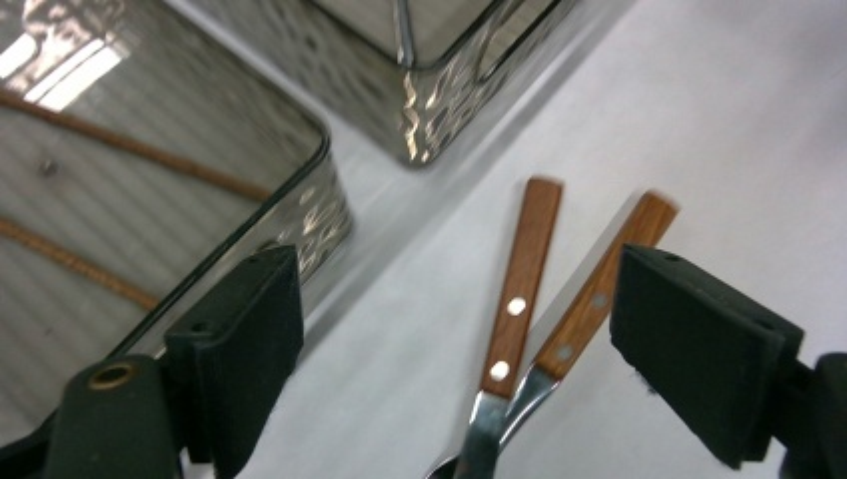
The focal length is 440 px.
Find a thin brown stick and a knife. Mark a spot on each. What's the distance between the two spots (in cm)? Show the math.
Thin brown stick: pixel (12, 230), depth: about 19.4 cm
Knife: pixel (540, 210), depth: about 19.3 cm
Offset in the image plane: about 23.7 cm
Depth offset = 19.4 - 19.3 = 0.1 cm
Total distance = sqrt(offset in the image plane^2 + depth offset^2) = sqrt(23.7^2 + 0.1^2) = 23.7 cm
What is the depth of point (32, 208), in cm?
19.8
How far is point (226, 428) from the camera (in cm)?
6.6
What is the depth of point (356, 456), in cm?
17.3
